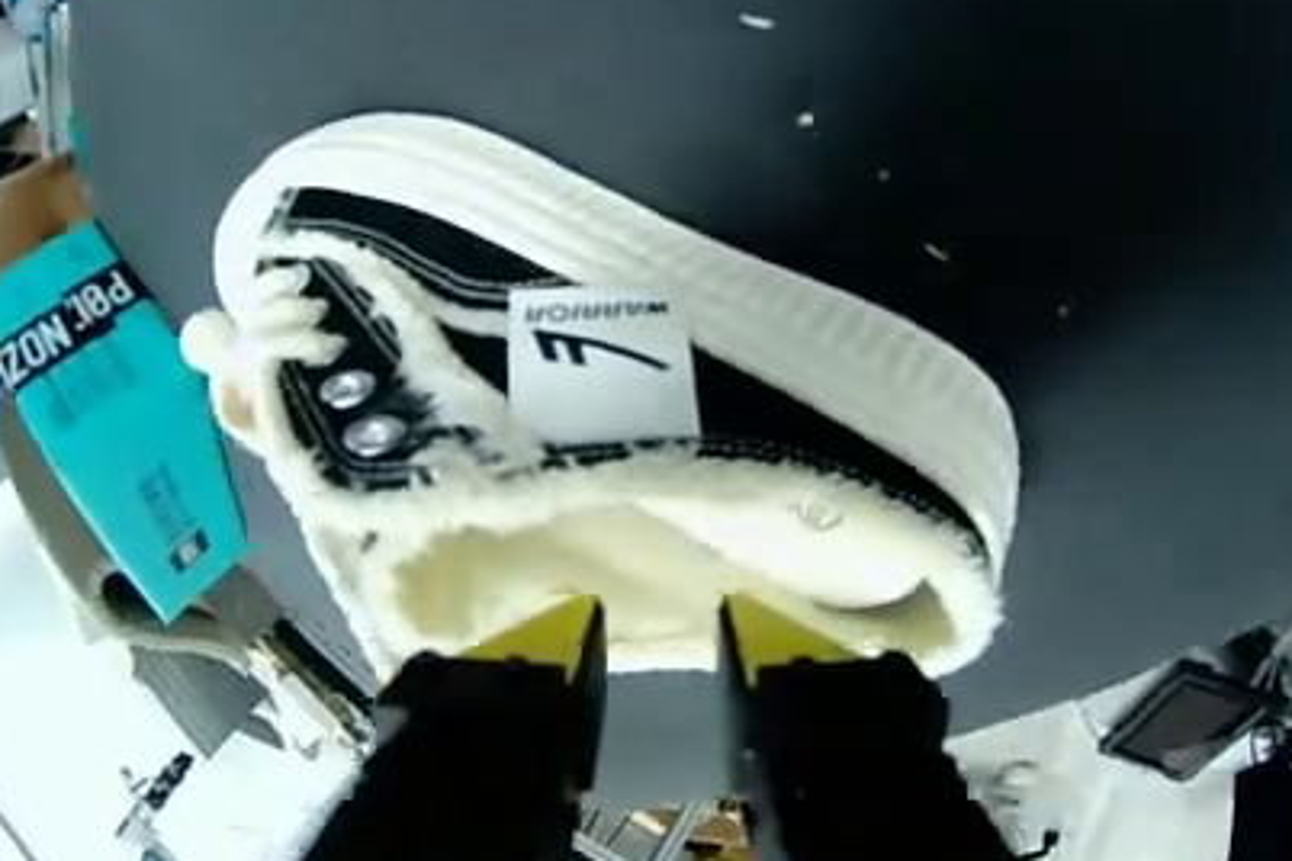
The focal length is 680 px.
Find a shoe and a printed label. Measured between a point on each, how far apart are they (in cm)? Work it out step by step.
Shoe: at (840, 480), depth ~ 11.7 cm
Printed label: at (596, 358), depth ~ 13.2 cm
Offset across the image ~ 5.0 cm
Depth offset = 13.2 - 11.7 = 1.5 cm
Distance = sqrt(offset across the image**2 + depth offset**2) = sqrt(5.0**2 + 1.5**2) = 5.2 cm
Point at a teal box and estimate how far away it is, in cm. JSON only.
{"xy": [110, 399], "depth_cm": 36.6}
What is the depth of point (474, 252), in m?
0.16
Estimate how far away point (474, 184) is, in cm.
16.4
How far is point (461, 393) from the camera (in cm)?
12.6
